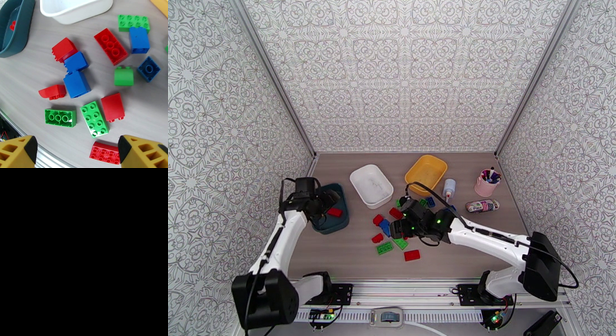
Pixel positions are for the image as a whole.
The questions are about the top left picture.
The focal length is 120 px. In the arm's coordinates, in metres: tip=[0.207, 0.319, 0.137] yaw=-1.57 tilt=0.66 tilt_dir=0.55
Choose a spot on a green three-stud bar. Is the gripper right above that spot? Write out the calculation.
Green three-stud bar: at (60, 118)
Going straight down, the gripper lands at: (103, 119)
Offset right in the image ≈ -0.084 m
Offset up in the image ≈ -0.004 m
Image right, in the arm's axes = (cos(yaw), sin(yaw)) = (cos(-1.57), sin(-1.57)) = (0.001, -1.000)
Image up, in the arm's axes = (-sin(yaw), cos(yaw)) = (1.000, 0.001)
Move = offset right × image right + offset up × image up = -0.084 × (0.001, -1.000) + (-0.004) × (1.000, 0.001) = (-0.004, 0.084) m
Target = tip + move = (0.207, 0.319) + (-0.004, 0.084) = (0.203, 0.403) m
Length of the move = √((-0.004)² + 0.084²) = 0.084 m
Lined up (within 0.02 m)? 0.084 ≥ 0.02, so no
